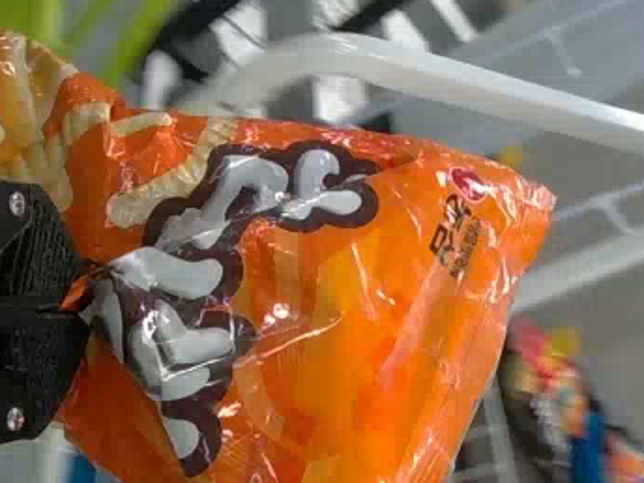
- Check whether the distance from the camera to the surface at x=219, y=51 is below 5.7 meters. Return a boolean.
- true
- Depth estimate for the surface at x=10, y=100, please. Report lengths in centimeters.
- 18.5 centimeters
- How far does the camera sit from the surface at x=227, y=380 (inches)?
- 6.6 inches
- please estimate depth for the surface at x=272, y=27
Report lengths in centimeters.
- 299.8 centimeters
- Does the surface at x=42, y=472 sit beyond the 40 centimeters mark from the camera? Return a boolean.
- false
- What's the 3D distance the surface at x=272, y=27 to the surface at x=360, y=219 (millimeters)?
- 2951 millimeters
